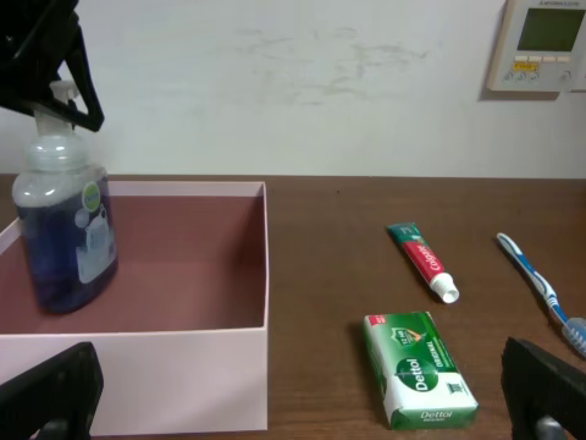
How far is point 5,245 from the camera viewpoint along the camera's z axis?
0.28m

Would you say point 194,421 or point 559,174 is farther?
point 559,174

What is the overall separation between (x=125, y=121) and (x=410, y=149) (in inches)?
17.19

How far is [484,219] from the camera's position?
529mm

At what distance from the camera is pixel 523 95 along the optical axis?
1.966 ft

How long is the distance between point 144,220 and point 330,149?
32.7 centimetres

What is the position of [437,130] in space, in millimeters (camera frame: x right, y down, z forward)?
(225, -140, 616)

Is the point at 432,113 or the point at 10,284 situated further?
the point at 432,113

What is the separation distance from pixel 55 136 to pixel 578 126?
72.4cm

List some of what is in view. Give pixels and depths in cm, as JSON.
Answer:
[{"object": "blue liquid bottle", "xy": [67, 245], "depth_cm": 29.4}]

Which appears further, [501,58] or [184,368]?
[501,58]

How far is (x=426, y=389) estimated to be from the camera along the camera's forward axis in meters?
0.26

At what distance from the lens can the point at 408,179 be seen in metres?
0.64

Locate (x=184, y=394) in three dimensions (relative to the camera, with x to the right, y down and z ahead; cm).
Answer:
(-6.4, 10.3, 23.3)

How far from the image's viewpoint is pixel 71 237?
0.29 metres

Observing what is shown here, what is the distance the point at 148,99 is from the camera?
0.56 m

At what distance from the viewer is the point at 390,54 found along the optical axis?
554 mm

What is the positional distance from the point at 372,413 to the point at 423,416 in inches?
1.40
